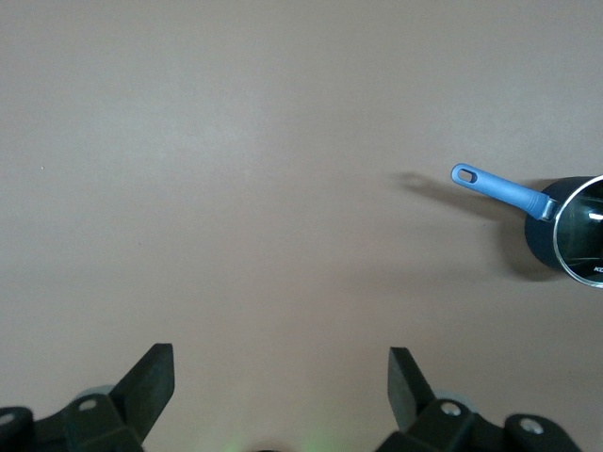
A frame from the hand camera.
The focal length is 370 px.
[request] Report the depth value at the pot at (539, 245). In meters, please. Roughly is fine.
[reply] ~0.58 meters
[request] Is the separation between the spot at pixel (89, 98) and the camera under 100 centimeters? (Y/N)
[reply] Y
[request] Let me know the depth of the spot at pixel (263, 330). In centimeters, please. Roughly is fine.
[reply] ~66 centimeters
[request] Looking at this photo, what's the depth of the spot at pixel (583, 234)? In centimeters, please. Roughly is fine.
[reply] ~60 centimeters
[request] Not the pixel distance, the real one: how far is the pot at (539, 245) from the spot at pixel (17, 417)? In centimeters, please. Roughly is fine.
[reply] ~67 centimeters
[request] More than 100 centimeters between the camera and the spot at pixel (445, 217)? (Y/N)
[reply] N
